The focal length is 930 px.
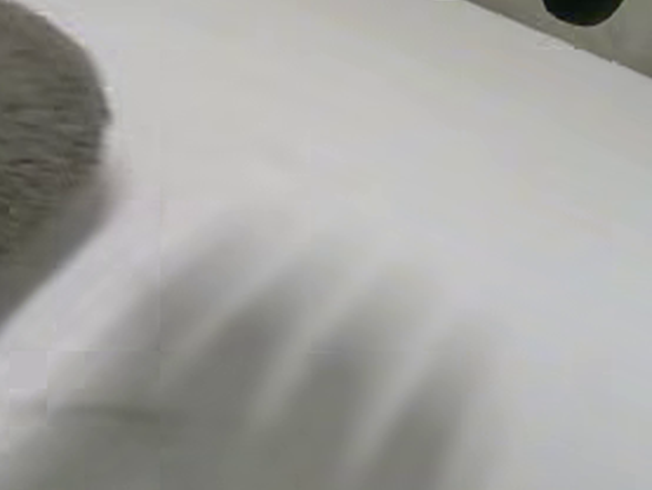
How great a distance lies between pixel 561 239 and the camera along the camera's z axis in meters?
0.368

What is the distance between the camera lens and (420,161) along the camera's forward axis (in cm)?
38.4

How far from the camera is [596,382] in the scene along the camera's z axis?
290 millimetres

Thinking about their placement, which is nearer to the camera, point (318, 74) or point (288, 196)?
point (288, 196)

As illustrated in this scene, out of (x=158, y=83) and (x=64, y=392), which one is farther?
(x=158, y=83)

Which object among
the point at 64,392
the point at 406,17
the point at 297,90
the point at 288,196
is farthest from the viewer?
the point at 406,17

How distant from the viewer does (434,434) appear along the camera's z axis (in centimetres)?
24.3

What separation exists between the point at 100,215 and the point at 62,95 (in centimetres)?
7.5

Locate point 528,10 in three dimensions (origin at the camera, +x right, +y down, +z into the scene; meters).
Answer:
(0.127, -0.151, 0.644)

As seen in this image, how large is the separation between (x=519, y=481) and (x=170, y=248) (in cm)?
11.3

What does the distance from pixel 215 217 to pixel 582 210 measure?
0.172 metres

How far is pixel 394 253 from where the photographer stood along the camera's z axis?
0.314m

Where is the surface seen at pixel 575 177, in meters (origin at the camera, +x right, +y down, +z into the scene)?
(0.105, -0.028, 0.428)

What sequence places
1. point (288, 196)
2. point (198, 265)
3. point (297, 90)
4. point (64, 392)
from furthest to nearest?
point (297, 90) > point (288, 196) > point (198, 265) > point (64, 392)

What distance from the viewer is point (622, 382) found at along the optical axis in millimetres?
295

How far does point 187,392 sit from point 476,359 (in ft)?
0.311

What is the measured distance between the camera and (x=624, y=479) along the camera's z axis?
10.06 inches

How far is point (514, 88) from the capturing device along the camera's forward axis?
1.681ft

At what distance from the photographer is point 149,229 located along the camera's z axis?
0.274 m

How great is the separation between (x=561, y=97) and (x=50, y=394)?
0.389 m

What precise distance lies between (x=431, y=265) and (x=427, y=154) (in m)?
0.090

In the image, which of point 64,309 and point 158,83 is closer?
point 64,309

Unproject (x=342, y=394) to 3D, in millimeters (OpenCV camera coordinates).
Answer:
(4, 39, 242)
